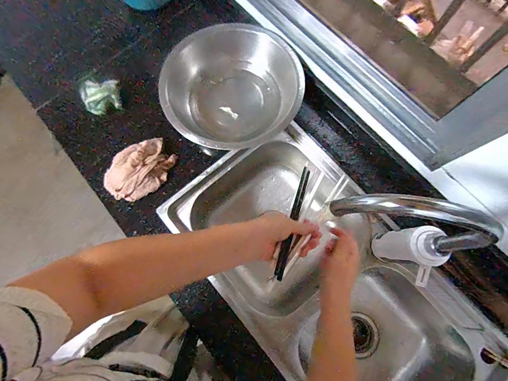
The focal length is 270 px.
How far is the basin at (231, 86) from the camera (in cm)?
65.4
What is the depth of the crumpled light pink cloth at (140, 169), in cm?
62.7
